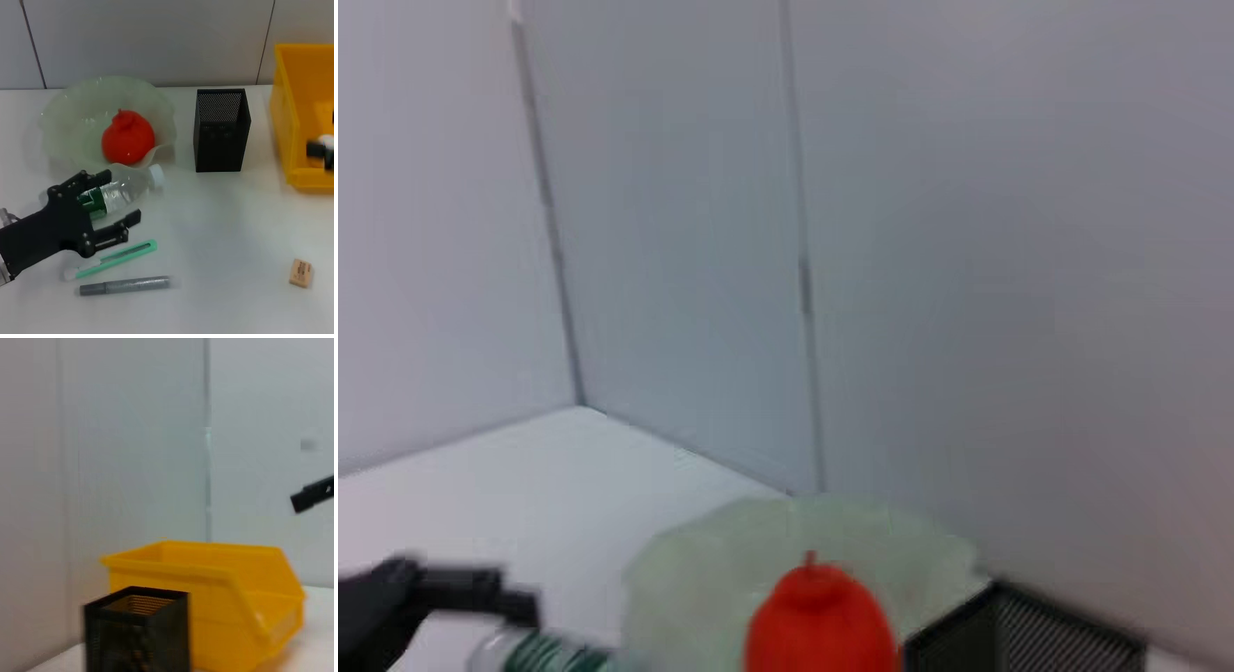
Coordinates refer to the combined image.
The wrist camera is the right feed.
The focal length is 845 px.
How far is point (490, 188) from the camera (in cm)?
87.1
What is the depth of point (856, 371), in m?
0.628
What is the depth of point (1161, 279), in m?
0.441
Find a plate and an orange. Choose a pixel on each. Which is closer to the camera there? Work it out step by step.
Plate: pixel (702, 566), depth: about 56.0 cm
Orange: pixel (821, 622), depth: about 46.0 cm
Compare the depths: 46.0 < 56.0
Answer: orange
